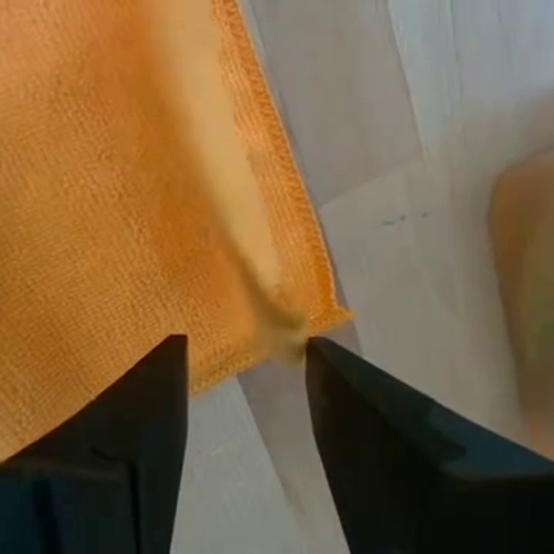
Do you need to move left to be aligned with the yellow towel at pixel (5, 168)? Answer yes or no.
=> Yes
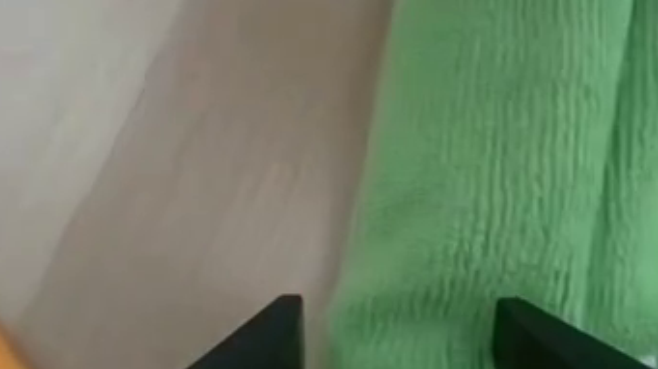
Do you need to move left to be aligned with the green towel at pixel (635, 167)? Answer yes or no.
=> No
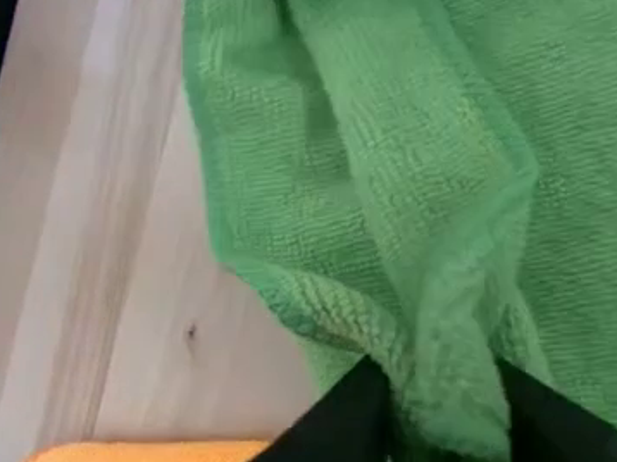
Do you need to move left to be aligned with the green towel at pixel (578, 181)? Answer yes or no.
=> No
